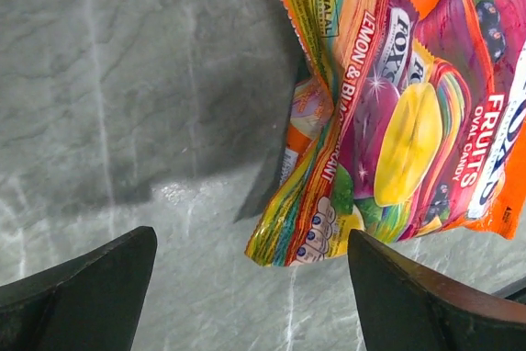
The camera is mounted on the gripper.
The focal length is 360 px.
Distance from the end of the fingers to the packet, please. Use millimetres. No need to be exact. Number only. Answer: 77
